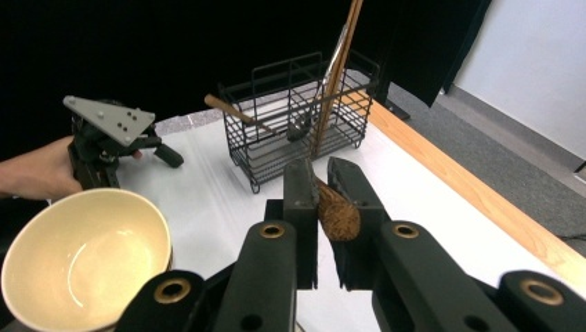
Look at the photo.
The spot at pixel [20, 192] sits 13.3 inches from the camera.
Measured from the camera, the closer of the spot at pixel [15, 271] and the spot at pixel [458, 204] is the spot at pixel [15, 271].
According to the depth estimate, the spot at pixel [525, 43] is 55.6 inches from the camera.
